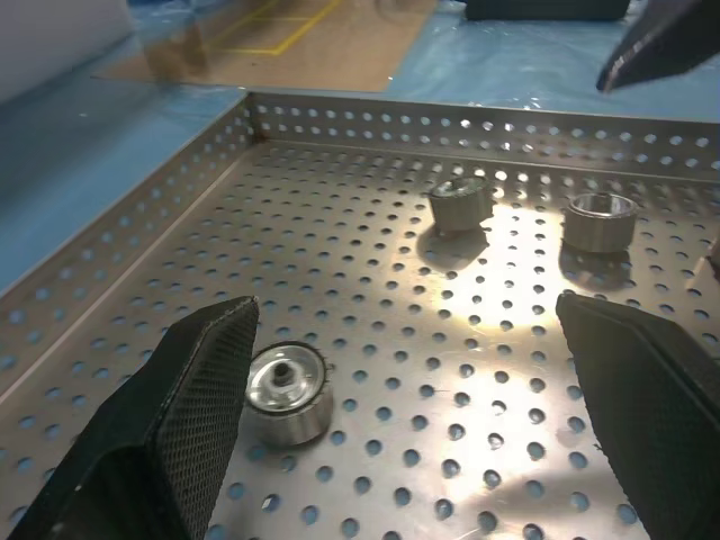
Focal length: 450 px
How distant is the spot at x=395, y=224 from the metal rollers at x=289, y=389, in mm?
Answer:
142 mm
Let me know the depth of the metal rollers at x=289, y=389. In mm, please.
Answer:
167 mm
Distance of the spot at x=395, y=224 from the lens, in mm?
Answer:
277 mm
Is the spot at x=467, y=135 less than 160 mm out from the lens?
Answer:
No
